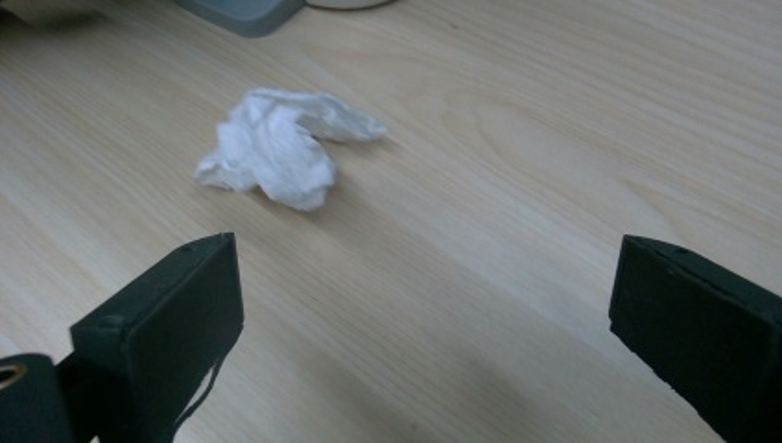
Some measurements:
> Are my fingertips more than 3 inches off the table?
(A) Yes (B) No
B
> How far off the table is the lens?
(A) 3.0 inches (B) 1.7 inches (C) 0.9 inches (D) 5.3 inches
D
